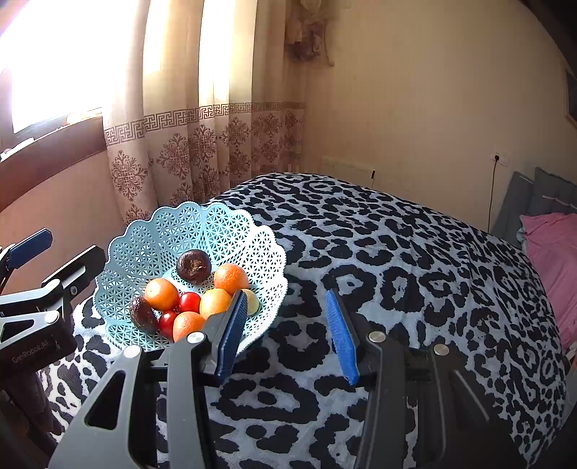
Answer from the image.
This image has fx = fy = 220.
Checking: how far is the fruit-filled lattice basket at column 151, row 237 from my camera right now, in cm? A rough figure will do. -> About 26cm.
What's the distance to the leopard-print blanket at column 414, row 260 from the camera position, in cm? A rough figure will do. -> About 31cm.
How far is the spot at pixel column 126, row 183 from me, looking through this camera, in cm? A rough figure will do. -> About 48cm.
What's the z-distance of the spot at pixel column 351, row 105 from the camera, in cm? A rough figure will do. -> About 132cm.
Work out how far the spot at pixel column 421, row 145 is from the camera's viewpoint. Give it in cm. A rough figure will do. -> About 124cm.
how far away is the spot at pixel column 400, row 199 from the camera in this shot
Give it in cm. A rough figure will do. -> About 46cm.
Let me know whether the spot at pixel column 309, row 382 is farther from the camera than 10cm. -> Yes.
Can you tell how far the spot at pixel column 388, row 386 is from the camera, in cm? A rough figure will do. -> About 5cm.
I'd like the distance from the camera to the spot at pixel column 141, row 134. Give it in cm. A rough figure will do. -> About 43cm.
